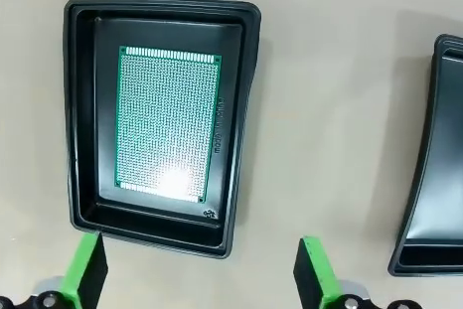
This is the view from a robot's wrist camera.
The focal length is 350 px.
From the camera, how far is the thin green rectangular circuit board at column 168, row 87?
0.265 metres.
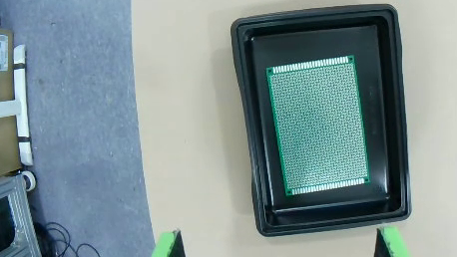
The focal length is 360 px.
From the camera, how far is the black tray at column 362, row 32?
0.308 metres.
